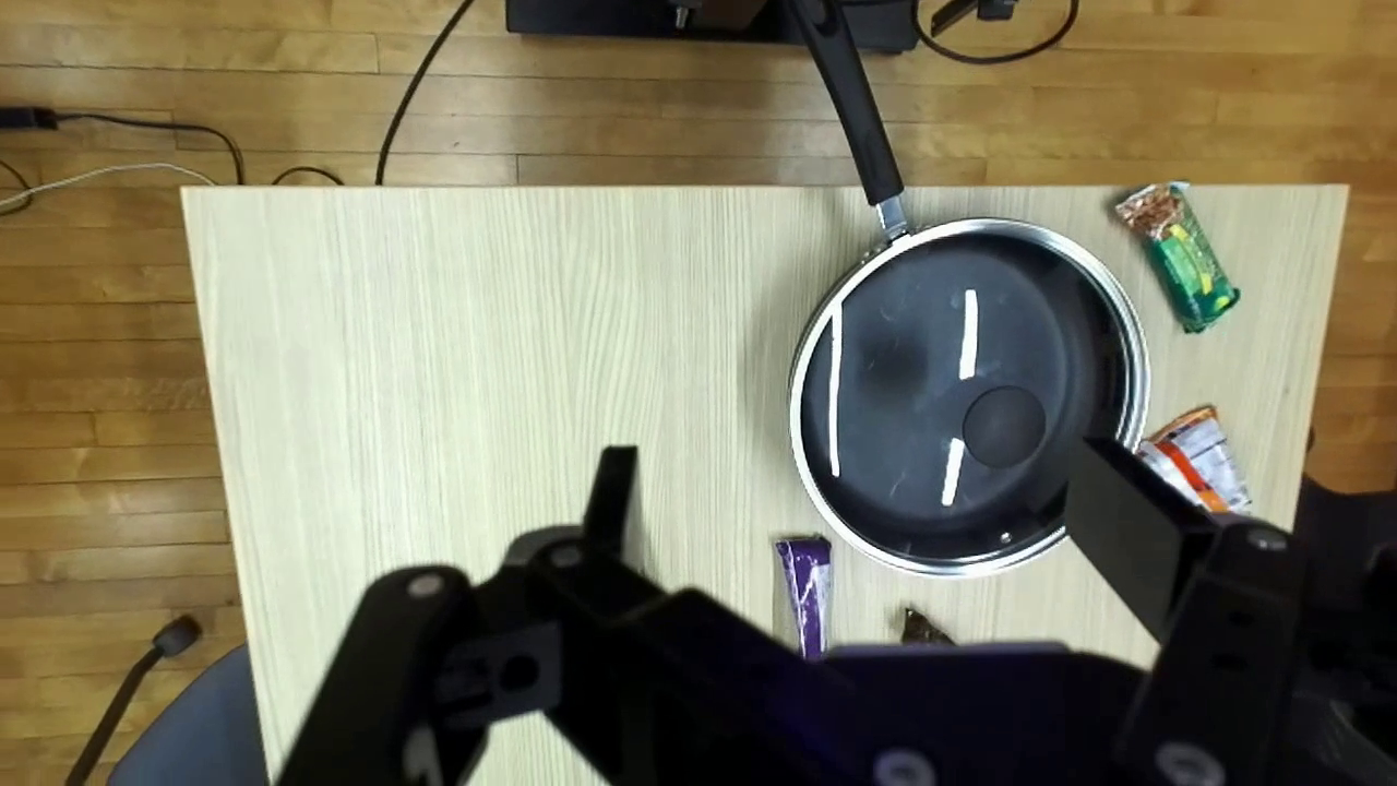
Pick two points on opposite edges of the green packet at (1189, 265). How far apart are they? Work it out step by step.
Real size ≈ 12.1 cm
Endpoints: (1143, 188), (1220, 317)
Apparent size = √((1220 - 1143)² + (317 - 188)²) = 150 px
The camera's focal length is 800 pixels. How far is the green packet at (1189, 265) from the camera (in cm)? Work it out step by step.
Depth = focal length × real size / apparent size = 800 × 12.1 / 150 = 64.5 cm
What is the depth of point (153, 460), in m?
1.316
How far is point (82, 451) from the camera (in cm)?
129.8
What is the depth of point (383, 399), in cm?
61.2
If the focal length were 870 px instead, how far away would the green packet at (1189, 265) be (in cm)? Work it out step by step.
Depth = focal length × real size / apparent size = 870 × 12.1 / 150 = 70.2 cm
